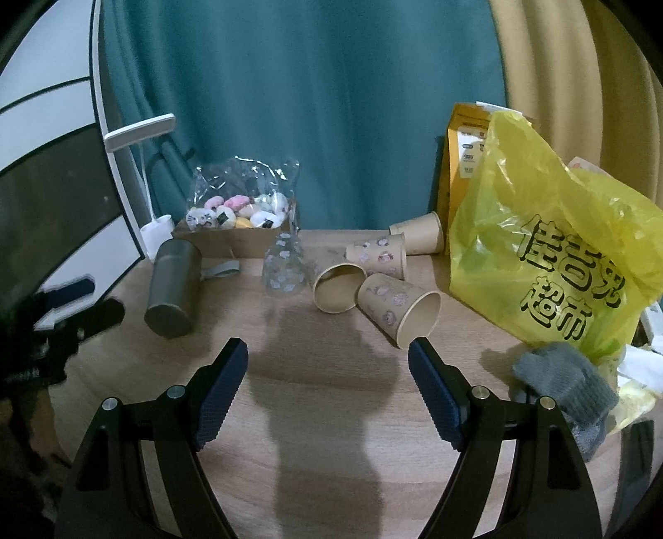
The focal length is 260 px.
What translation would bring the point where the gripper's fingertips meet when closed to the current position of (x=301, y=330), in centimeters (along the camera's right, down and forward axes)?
(-3.5, 3.5, 18.6)

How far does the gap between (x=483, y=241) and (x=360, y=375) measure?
22.0cm

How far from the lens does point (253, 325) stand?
0.328 metres

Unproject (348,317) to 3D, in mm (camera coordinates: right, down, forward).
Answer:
(26, 57, 325)

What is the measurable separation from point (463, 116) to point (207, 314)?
1.538 feet

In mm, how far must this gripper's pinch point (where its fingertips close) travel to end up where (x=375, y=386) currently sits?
145

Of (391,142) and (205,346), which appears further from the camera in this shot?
(391,142)

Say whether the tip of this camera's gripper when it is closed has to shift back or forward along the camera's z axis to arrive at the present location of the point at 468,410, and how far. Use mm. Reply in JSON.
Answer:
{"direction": "back", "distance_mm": 65}

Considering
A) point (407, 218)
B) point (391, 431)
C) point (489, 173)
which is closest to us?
point (391, 431)

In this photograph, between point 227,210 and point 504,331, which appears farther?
point 227,210

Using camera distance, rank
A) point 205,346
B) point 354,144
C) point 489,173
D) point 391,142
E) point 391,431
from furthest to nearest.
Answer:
point 354,144 → point 391,142 → point 205,346 → point 489,173 → point 391,431

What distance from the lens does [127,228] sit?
466mm

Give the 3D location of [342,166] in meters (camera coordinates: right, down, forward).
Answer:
(0.026, -0.204, 0.462)

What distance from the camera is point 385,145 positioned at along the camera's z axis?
1.280 ft

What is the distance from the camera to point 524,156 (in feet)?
0.618

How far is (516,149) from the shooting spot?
0.642ft

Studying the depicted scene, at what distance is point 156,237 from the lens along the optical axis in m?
0.500

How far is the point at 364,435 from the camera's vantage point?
19.9cm

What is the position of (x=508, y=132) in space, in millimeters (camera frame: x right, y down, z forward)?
(199, -156, 198)

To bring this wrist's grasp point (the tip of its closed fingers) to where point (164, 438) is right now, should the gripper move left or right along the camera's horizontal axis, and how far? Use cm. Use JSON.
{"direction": "left", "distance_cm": 4.7}

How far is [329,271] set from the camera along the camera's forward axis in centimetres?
32.8

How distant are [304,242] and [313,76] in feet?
1.060

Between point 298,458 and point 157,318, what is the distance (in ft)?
0.811

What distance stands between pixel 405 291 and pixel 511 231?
6.04 inches

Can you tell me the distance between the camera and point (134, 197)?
1.605 ft

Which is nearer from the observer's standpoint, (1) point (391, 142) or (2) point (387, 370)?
(2) point (387, 370)

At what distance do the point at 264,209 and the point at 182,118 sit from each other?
29.4 centimetres
